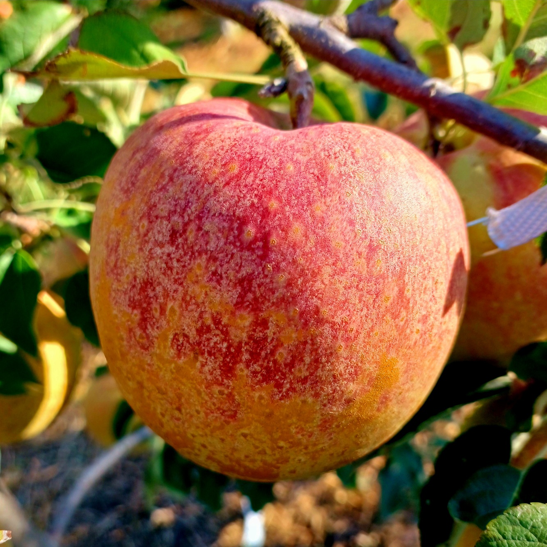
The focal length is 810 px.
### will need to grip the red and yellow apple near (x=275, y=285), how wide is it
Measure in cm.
approximately 8.2cm

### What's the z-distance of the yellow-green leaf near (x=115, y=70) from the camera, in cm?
approximately 19.0cm

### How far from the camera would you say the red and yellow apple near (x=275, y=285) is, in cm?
approximately 17.2cm

